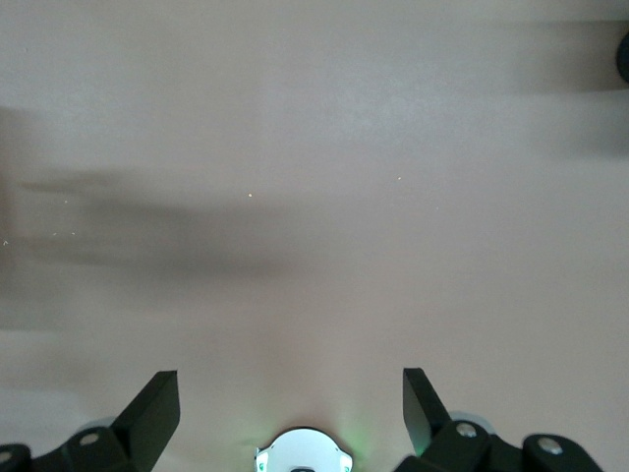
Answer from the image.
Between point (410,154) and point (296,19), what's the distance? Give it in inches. I get 10.7 inches.
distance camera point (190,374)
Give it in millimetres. The camera is 716 millimetres from point (190,374).
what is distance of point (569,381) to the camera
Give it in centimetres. It's about 71.3 centimetres away.
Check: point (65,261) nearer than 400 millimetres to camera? No.
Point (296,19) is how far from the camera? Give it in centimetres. 57.3 centimetres, roughly.
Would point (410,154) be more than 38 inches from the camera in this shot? No.
